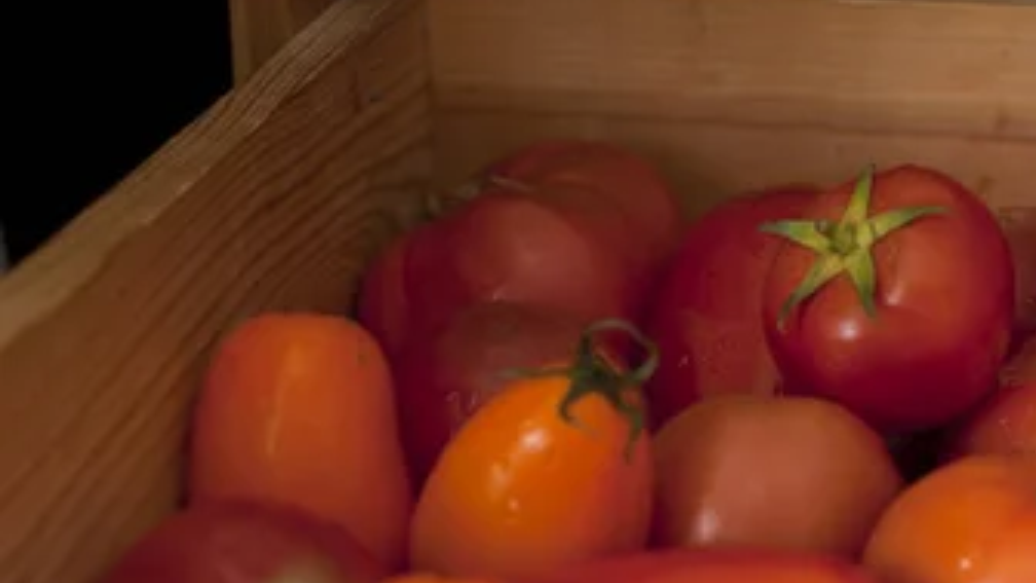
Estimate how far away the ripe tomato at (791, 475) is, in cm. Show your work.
Endpoints: (654, 467), (901, 480)
Physical span ≈ 5.5 cm
Span in the image = √((901 − 654)² + (480 − 467)²) = 247 px
Focal length ≈ 4270 px
Distance from the camera = focal length × physical span / span in the image = 4270 × 5.5 / 247 = 95.1 cm
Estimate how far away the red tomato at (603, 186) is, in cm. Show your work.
Endpoints: (505, 156), (674, 246)
Physical span ≈ 4.8 cm
Span in the image = √((674 − 505)² + (246 − 156)²) = 191 px
Distance from the camera = focal length × physical span / span in the image = 4270 × 4.8 / 191 = 107.3 cm
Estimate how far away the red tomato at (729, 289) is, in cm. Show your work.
Endpoints: (809, 188), (656, 421)
Physical span ≈ 6.8 cm
Span in the image = √((809 − 656)² + (421 − 188)²) = 279 px
Distance from the camera = focal length × physical span / span in the image = 4270 × 6.8 / 279 = 104.1 cm
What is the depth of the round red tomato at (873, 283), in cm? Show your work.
Endpoints: (896, 166), (894, 433)
Physical span ≈ 6.1 cm
Span in the image = √((896 − 894)² + (433 − 166)²) = 267 px
Distance from the camera = focal length × physical span / span in the image = 4270 × 6.1 / 267 = 97.6 cm
